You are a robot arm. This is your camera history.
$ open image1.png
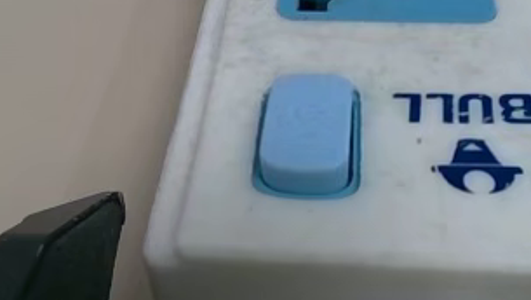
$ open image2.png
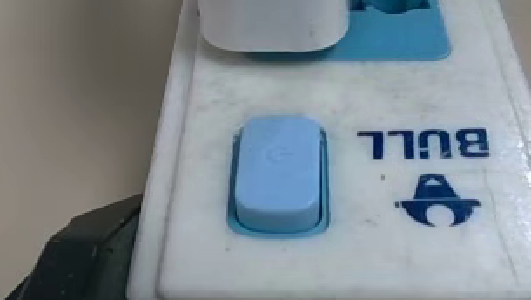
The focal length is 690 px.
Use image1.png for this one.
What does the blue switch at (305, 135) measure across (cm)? Approx. 1.2 centimetres
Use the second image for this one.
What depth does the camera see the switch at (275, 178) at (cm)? Approx. 8.8 centimetres
